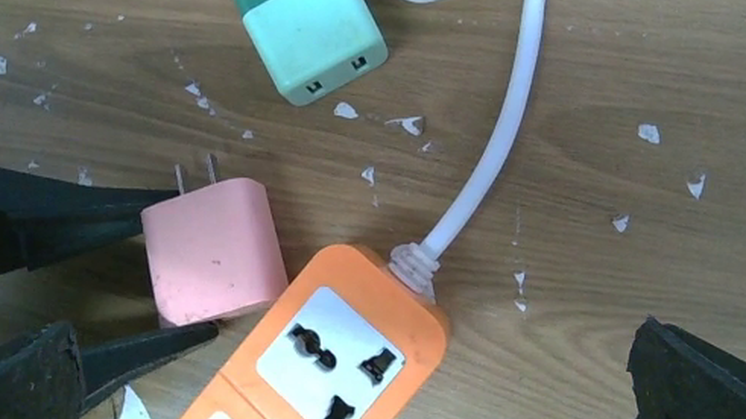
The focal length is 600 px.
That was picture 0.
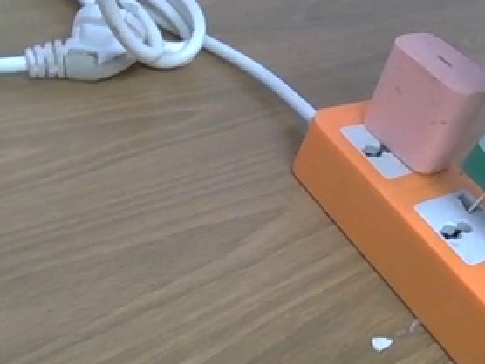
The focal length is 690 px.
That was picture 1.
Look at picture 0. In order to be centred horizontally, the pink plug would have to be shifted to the right.
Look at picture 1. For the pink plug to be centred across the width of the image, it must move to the left.
